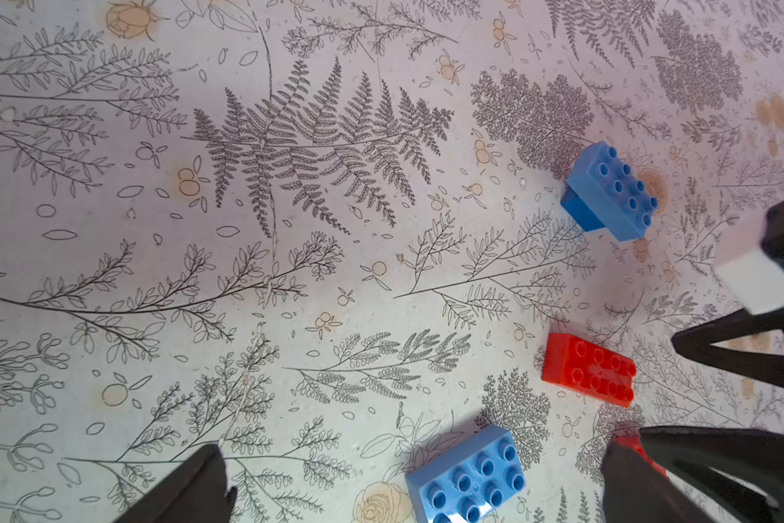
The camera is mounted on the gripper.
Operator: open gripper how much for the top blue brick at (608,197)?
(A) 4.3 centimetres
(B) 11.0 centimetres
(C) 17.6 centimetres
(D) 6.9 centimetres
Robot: (D) 6.9 centimetres
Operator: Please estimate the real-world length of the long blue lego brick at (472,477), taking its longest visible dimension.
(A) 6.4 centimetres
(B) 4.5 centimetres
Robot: (A) 6.4 centimetres
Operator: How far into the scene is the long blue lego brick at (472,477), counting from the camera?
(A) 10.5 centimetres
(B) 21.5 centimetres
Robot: (B) 21.5 centimetres
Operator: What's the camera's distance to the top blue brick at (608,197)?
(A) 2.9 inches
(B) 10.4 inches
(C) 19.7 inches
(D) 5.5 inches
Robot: (B) 10.4 inches
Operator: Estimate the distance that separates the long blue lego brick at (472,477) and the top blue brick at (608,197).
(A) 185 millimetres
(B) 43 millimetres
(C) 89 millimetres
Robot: (A) 185 millimetres
